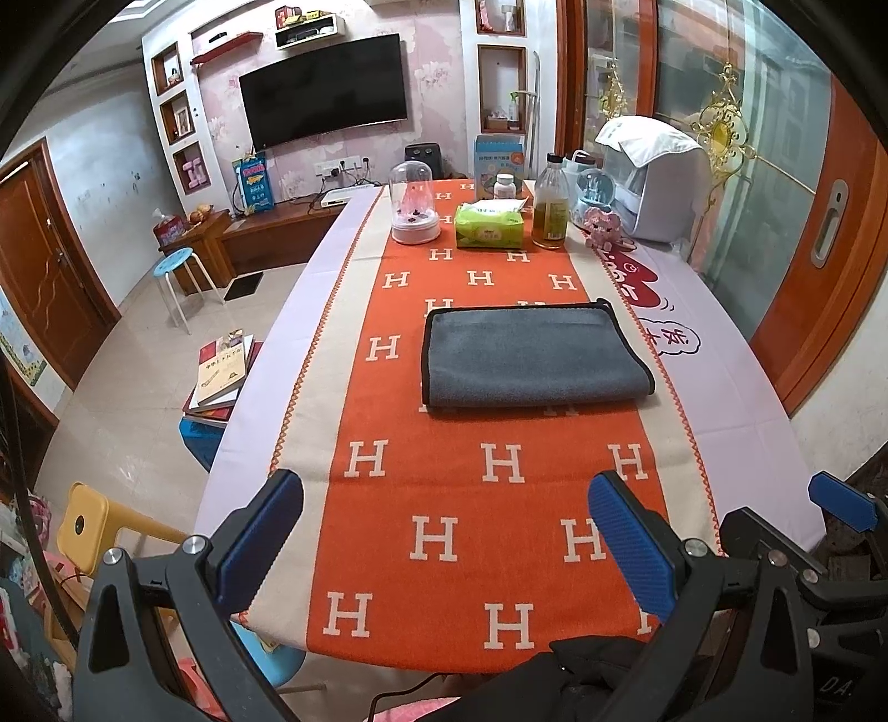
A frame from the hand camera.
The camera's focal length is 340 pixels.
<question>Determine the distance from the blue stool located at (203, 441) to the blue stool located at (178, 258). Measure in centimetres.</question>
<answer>About 160.4 centimetres.</answer>
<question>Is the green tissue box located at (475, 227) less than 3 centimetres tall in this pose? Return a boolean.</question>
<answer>False</answer>
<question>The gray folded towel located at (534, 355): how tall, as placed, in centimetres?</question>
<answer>About 3.3 centimetres.</answer>
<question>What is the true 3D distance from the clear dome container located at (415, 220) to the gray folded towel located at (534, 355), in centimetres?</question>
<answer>About 41.4 centimetres.</answer>
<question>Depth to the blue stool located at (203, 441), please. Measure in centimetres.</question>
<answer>About 72.9 centimetres.</answer>
